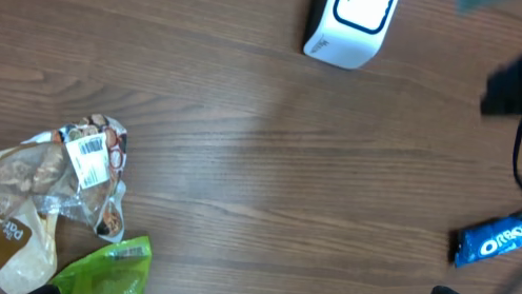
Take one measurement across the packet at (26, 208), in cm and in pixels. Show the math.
Physical span ≈ 13.6 cm
Endpoints: (5, 149), (51, 275)
Span in pixels = sqrt((51 - 5)^2 + (275 - 149)^2) = 134 px
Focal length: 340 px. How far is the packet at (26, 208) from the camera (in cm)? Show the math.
Distance from the camera = focal length * physical span / span in pixels = 340 * 13.6 / 134 = 34.5 cm
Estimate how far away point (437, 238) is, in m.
0.525
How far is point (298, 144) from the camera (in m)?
0.469
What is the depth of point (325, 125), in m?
0.480
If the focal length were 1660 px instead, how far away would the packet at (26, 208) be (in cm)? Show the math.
Distance from the camera = focal length * physical span / span in pixels = 1660 * 13.6 / 134 = 168.5 cm
